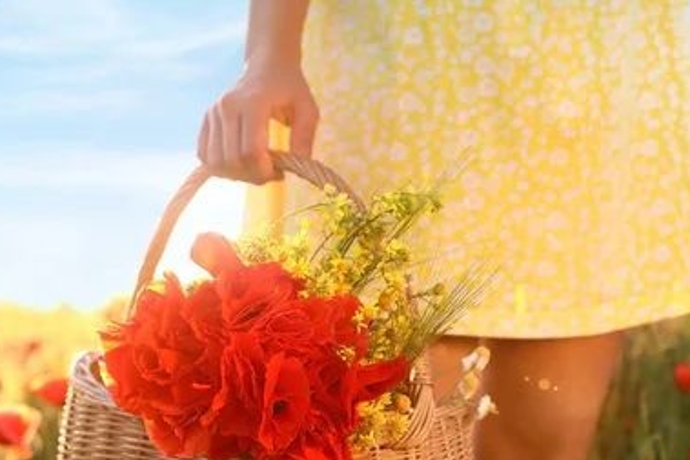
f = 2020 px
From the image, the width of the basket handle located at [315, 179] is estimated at 0.31 m.
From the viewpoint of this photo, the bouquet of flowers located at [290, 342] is 1.78 m away.
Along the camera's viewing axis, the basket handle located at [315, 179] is 1.94 m out.
